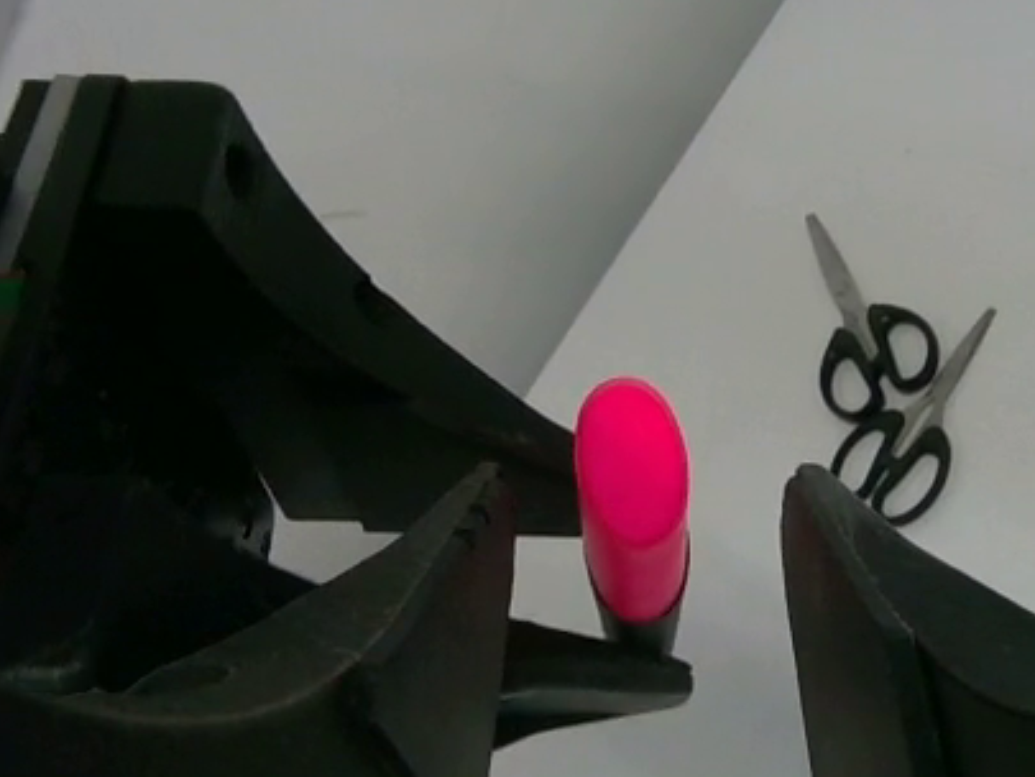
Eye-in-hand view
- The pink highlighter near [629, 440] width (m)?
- 0.015 m
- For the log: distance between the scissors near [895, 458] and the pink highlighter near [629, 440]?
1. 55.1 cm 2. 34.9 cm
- 2
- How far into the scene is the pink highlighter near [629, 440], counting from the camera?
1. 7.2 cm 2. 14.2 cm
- 2
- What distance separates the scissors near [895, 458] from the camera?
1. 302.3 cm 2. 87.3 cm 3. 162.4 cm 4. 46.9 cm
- 4
